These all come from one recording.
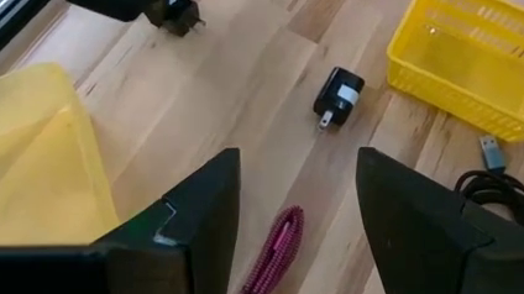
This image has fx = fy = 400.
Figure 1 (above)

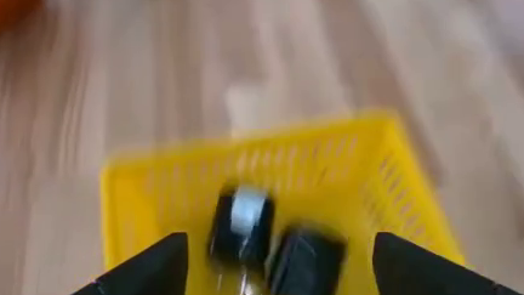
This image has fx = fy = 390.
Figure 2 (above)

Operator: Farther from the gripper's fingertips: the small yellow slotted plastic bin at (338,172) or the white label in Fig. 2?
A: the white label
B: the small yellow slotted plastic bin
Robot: B: the small yellow slotted plastic bin
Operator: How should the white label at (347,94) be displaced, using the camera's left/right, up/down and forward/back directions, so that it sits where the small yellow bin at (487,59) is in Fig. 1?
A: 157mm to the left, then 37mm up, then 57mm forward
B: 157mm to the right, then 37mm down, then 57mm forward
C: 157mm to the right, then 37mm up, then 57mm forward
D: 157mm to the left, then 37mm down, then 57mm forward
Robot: C: 157mm to the right, then 37mm up, then 57mm forward
